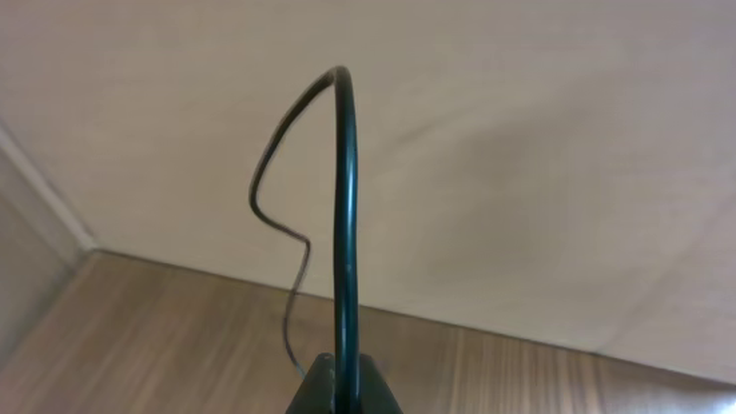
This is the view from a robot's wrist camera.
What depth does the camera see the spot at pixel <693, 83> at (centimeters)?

Depth: 22.2 cm.

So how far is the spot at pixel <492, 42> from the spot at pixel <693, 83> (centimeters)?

Close to 10.0 cm.

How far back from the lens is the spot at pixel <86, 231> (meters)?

Roughly 0.540 m.

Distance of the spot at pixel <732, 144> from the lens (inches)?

About 9.5 in.

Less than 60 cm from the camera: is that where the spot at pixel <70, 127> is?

yep

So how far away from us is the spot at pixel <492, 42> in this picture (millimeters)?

Depth: 229 mm.

